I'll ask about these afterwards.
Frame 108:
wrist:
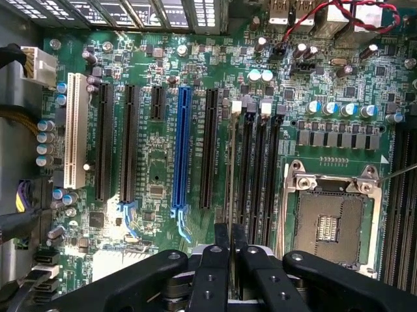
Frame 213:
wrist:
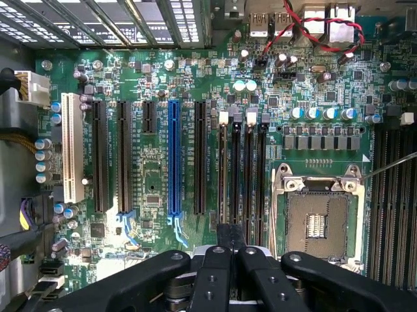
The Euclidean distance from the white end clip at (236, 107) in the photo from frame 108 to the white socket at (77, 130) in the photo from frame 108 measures 0.115 m.
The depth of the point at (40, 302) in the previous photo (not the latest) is 0.202 m.
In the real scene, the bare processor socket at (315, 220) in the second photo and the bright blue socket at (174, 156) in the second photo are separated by 0.126 m, point to point.
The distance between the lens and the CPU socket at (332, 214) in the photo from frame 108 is 0.195 m.
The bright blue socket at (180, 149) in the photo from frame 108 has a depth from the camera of 0.189 m.
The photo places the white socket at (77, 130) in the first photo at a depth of 0.185 m.
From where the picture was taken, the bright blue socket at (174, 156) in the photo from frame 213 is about 0.201 m away.
